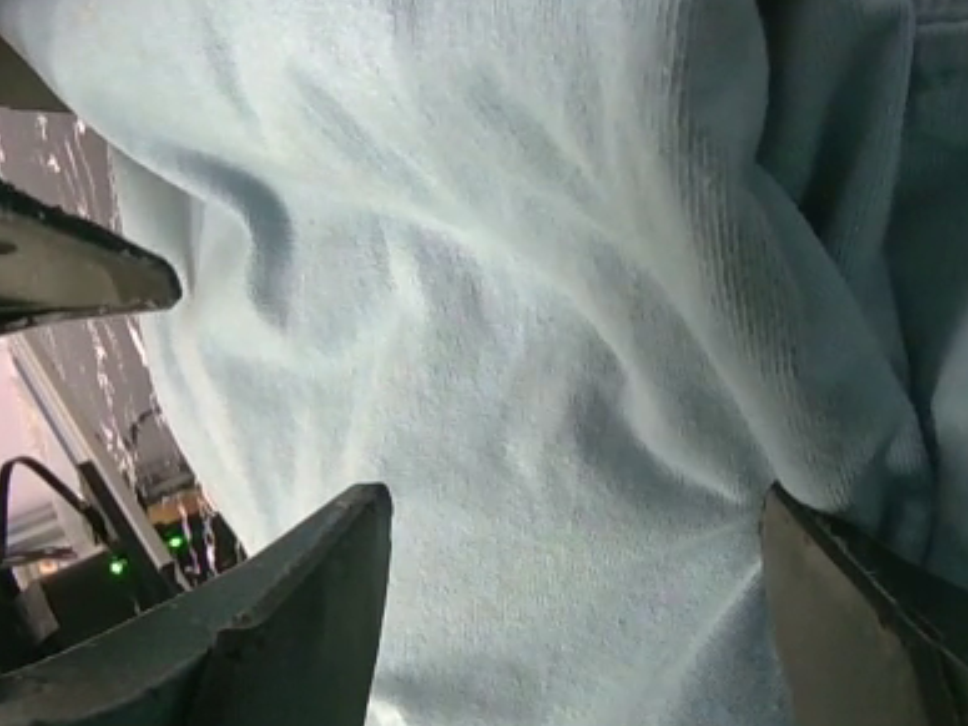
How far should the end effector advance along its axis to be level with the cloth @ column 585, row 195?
15 mm
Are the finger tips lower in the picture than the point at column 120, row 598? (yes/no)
No
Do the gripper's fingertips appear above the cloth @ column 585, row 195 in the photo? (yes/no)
No
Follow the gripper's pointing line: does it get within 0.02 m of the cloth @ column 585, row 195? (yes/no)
No
